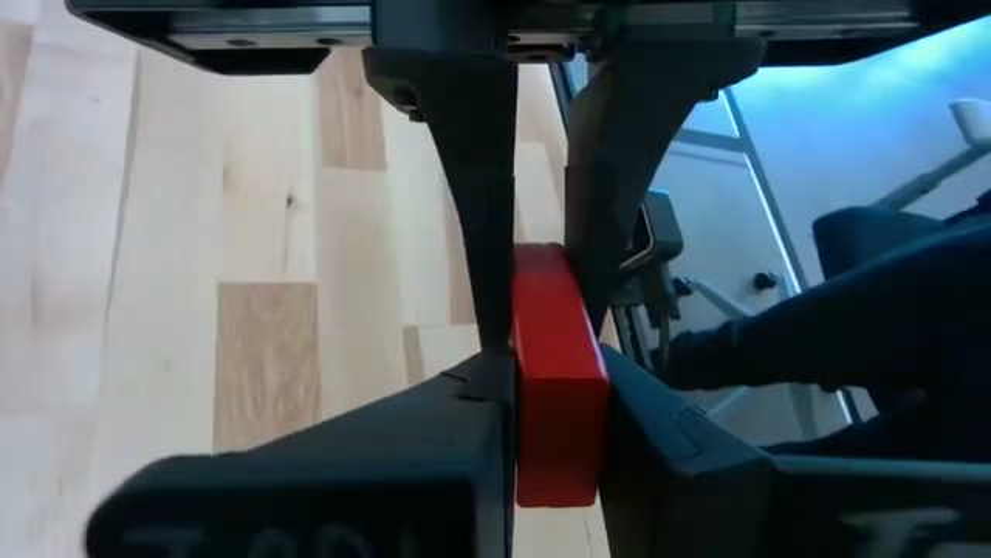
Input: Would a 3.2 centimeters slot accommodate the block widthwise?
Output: yes
